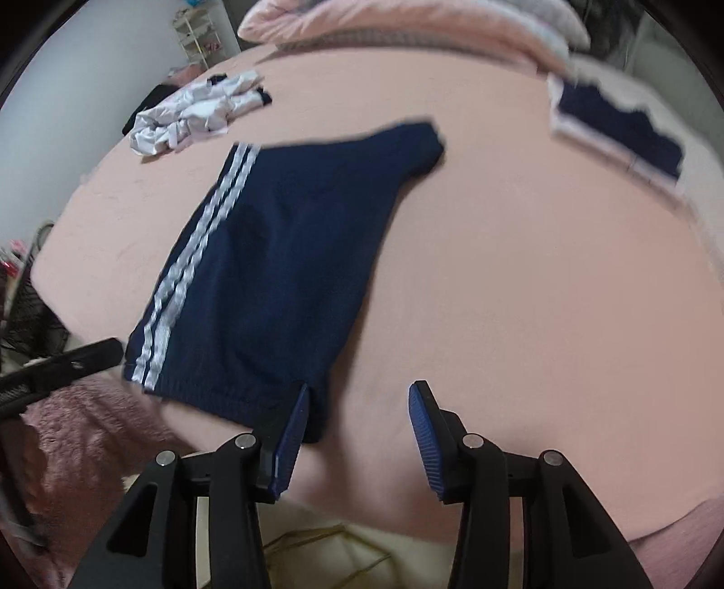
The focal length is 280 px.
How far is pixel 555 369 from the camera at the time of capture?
13.4cm

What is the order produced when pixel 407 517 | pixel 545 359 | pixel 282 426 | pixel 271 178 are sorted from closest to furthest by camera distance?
pixel 282 426 < pixel 407 517 < pixel 545 359 < pixel 271 178

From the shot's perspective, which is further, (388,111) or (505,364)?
(388,111)

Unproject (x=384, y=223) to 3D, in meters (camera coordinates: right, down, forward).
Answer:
(0.016, -0.061, 0.187)

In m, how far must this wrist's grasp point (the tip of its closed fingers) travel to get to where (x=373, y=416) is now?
0.023

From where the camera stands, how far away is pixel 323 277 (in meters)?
0.167

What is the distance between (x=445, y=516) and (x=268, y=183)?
27.5cm

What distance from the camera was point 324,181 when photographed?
8.26 inches

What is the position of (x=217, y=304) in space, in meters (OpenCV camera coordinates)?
(-0.092, -0.004, 0.159)

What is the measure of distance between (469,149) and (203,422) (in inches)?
12.68

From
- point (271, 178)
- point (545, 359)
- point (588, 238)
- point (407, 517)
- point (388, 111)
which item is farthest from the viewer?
point (388, 111)

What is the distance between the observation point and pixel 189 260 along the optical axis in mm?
182

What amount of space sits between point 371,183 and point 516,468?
207 millimetres

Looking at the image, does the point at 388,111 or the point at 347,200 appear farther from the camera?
the point at 388,111

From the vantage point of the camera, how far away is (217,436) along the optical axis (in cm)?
14.4

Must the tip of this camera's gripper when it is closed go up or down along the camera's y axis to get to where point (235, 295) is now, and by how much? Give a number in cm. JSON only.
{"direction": "up", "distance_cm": 4.6}

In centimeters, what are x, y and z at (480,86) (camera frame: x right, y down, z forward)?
(19.0, -35.9, 30.6)

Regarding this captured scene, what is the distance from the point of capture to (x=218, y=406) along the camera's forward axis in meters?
0.135

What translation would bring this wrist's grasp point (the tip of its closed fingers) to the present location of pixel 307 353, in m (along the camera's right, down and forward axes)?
(-0.030, -0.014, 0.016)

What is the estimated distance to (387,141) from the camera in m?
0.223

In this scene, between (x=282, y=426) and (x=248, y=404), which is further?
(x=248, y=404)

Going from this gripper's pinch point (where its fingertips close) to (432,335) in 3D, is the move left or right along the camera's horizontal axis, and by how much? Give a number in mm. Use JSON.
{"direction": "right", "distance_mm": 39}

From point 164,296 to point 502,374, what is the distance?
23.1 centimetres

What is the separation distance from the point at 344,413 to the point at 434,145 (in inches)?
9.12

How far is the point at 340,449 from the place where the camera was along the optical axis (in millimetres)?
134

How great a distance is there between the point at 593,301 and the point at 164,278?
12.57 inches

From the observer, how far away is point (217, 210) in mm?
206
